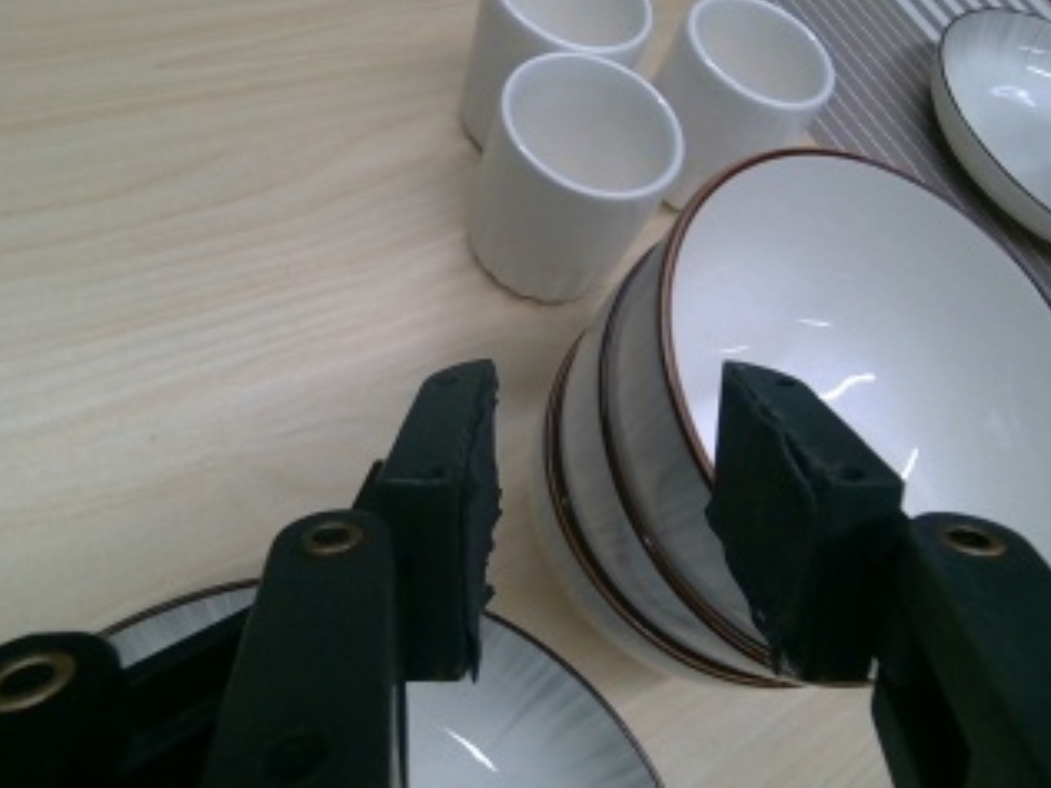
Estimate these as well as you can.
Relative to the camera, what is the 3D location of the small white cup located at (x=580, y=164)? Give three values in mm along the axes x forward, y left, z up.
[277, -13, 87]
